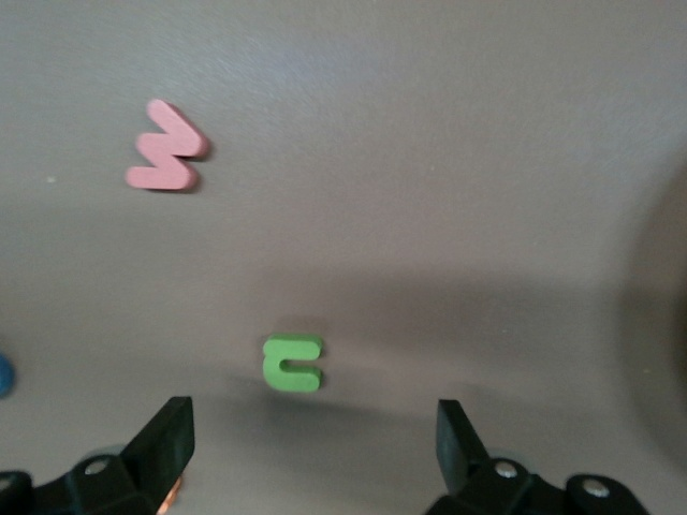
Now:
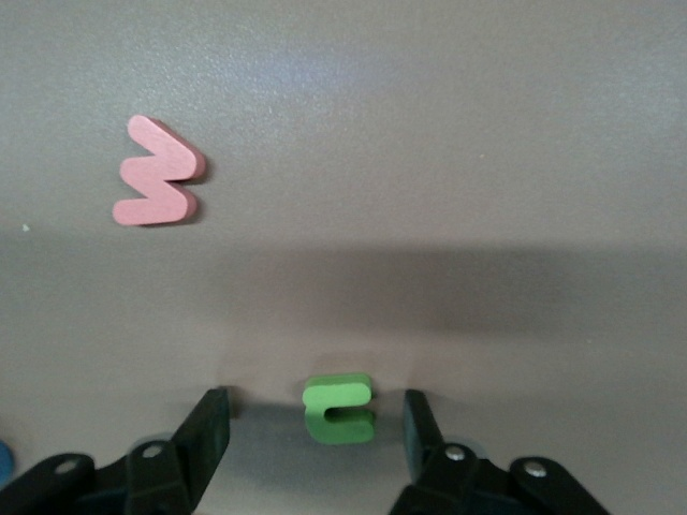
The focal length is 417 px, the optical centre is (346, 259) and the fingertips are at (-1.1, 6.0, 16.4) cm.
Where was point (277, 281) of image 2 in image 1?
[254, 250]
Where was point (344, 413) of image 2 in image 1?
[295, 365]
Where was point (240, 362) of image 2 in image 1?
[216, 313]
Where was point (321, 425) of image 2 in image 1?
[275, 373]
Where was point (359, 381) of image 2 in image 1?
[311, 340]
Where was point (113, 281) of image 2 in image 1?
[118, 233]
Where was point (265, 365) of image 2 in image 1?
[236, 318]
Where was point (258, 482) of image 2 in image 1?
[218, 418]
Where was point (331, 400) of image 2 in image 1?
[286, 353]
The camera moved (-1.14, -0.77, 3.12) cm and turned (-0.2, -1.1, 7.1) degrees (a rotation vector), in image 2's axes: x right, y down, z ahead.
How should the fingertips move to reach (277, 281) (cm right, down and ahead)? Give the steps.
Match in image 1: (254, 250)
Lens distortion: small
Corrected for the turn = (254, 250) rotated by (0.2, 1.1, -7.1) degrees = (262, 259)
Disparity in y = 259 - 281 = -22 px
Pixels from centre = 259 - 259 = 0 px
Depth = (focal length × move down - pixels from centre × move ahead) / disparity = (417 × (-0.77) - 0 × 3.12) / (-22) = (-321.09 - 0) / (-22) = -321.09 / (-22) = 14.6 cm
Right of the camera = (x - centre x) × depth / focal length = (277 - 346) × 14.6 / 417 = -2.4 cm
Down from the camera = (y - centre y) × depth / focal length = (281 - 259) × 14.6 / 417 = 0.8 cm
From the fingertips = (right, down, depth) - fingertips = (-2.4, 0.8, 14.6) - (-1.1, 6.0, 16.4) = (-1.3, -5.2, -1.8) cm
Between the fingers? no
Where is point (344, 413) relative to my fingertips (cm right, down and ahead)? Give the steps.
Match in image 1: (295, 365)
Lens distortion: small
Corrected for the turn = (295, 365) rotated by (0.2, 1.1, -7.1) degrees = (316, 368)
Disparity in y = 368 - 413 = -45 px
Pixels from centre = 368 - 259 = 109 px
Depth = (focal length × move down - pixels from centre × move ahead) / disparity = (417 × (-0.77) - 109 × 3.12) / (-45) = (-321.09 - 340.08) / (-45) = -661.17 / (-45) = 14.7 cm
Right of the camera = (x - centre x) × depth / focal length = (344 - 346) × 14.7 / 417 = -0.1 cm
Down from the camera = (y - centre y) × depth / focal length = (413 - 259) × 14.7 / 417 = 5.4 cm
From the fingertips = (right, down, depth) - fingertips = (-0.1, 5.4, 14.7) - (-1.1, 6.0, 16.4) = (1.0, -0.6, -1.7) cm
Between the fingers? yes
